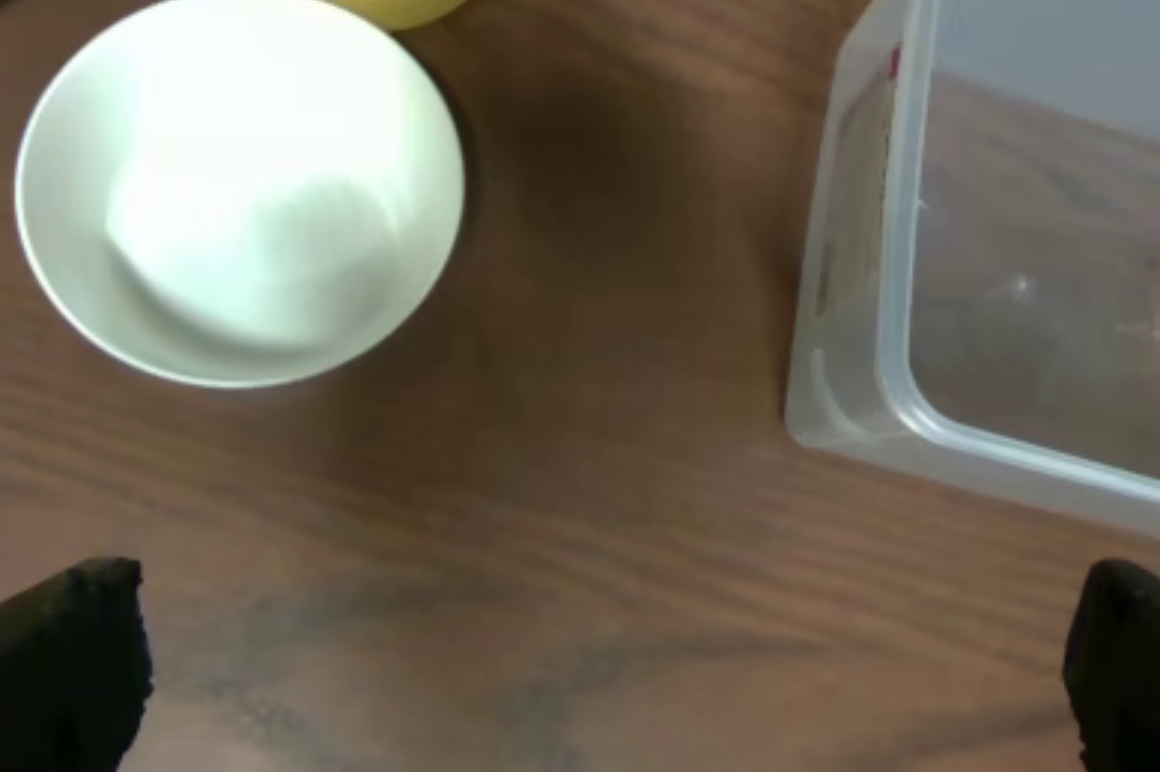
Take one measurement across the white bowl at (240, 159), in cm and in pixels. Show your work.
Physical span ≈ 12.1 cm
Edge pixels: (19, 187), (463, 187)
Span in pixels = 463 - 19 = 444 px
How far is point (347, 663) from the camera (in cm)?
28.3
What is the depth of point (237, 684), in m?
0.28
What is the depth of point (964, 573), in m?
0.33
